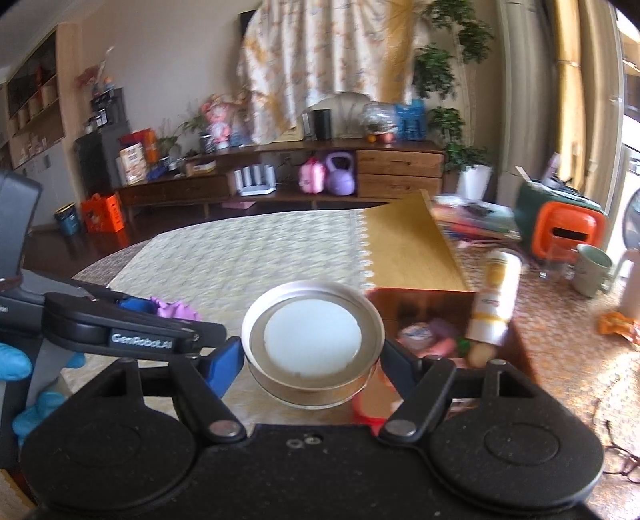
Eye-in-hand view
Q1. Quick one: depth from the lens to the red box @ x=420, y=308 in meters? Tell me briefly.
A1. Its depth is about 0.357 metres.

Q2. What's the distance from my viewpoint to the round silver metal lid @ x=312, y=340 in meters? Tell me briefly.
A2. That's 0.135 metres.

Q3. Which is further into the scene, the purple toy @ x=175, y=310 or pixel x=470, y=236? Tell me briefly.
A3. Farther: pixel x=470, y=236

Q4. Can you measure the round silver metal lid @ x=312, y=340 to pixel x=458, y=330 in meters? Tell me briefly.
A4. Best guess: 0.278 metres.

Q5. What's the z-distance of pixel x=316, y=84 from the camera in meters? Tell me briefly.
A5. About 1.569 metres.

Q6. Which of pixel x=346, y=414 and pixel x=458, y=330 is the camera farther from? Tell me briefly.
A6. Pixel x=458, y=330 is deeper.

